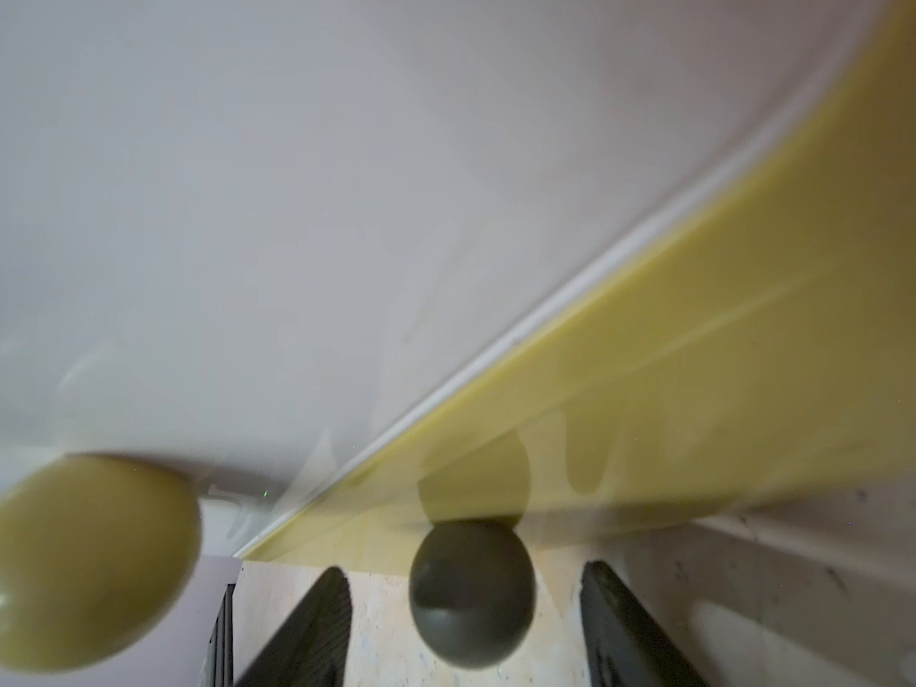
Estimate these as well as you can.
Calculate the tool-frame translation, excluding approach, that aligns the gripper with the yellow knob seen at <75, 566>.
Left: 53 millimeters and up: 38 millimeters
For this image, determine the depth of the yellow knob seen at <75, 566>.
Around 57 millimeters
